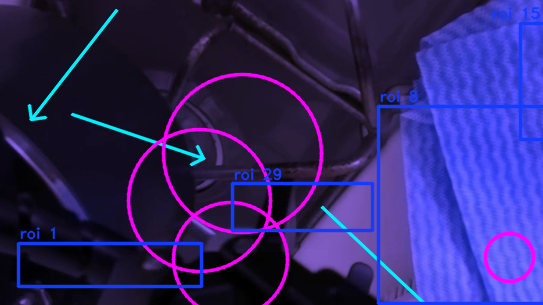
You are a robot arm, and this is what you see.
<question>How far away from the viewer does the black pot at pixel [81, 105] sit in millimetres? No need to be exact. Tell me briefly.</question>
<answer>Approximately 217 mm.</answer>
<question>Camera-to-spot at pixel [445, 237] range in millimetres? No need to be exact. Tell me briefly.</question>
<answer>It's roughly 261 mm from the lens.</answer>
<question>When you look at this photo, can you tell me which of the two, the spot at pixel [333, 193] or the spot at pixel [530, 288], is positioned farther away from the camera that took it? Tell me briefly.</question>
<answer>It would be the spot at pixel [333, 193].</answer>
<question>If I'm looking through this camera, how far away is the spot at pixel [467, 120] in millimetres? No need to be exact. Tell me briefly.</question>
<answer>Estimated at 242 mm.</answer>
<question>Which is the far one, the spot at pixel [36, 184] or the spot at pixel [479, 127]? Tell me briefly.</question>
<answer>The farther one is the spot at pixel [479, 127].</answer>
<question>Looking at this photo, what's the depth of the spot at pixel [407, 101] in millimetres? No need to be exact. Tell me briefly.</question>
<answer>Estimated at 256 mm.</answer>
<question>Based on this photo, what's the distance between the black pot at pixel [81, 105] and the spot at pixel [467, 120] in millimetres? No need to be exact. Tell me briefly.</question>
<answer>Close to 175 mm.</answer>
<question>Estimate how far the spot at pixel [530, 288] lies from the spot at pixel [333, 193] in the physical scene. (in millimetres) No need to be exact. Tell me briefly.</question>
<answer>Roughly 122 mm.</answer>
